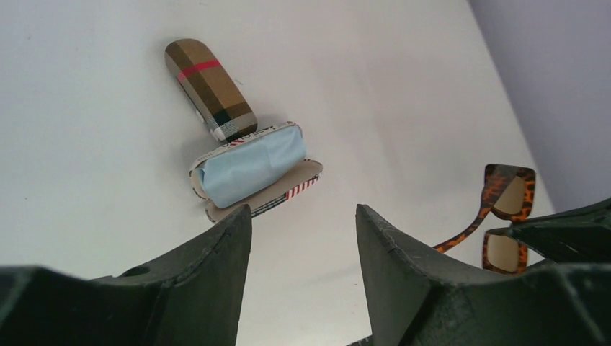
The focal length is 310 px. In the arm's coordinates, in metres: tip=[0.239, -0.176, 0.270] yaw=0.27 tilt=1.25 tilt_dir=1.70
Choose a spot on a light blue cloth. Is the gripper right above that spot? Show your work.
Light blue cloth: pixel (248, 169)
Going straight down, the gripper lands at: (224, 256)
Offset right in the picture ≈ 0.020 m
Offset up in the picture ≈ 0.106 m
Picture right, in the arm's axes = (cos(yaw), sin(yaw)) = (cos(0.27), sin(0.27)) = (0.964, 0.267)
Picture up, in the arm's axes = (-sin(yaw), cos(yaw)) = (-0.267, 0.964)
Move = offset right × picture right + offset up × picture up = 0.020 × (0.964, 0.267) + 0.106 × (-0.267, 0.964) = (-0.009, 0.108) m
New position = tip + move = (0.239, -0.176) + (-0.009, 0.108) = (0.230, -0.068) m
Length of the move = √((-0.009)² + 0.108²) = 0.108 m
Lined up (within 0.02 m)? 0.108 ≥ 0.02, so no
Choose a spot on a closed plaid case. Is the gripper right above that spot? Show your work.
Closed plaid case: pixel (209, 86)
Going straight down, the gripper lands at: (224, 256)
Offset right in the picture ≈ -0.040 m
Offset up in the picture ≈ 0.203 m
Picture right, in the arm's axes = (cos(yaw), sin(yaw)) = (cos(0.27), sin(0.27)) = (0.964, 0.267)
Picture up, in the arm's axes = (-sin(yaw), cos(yaw)) = (-0.267, 0.964)
Move = offset right × picture right + offset up × picture up = -0.040 × (0.964, 0.267) + 0.203 × (-0.267, 0.964) = (-0.093, 0.185) m
New position = tip + move = (0.239, -0.176) + (-0.093, 0.185) = (0.146, 0.009) m
Length of the move = √((-0.093)² + 0.185²) = 0.207 m
Lined up (within 0.02 m)? 0.207 ≥ 0.02, so no
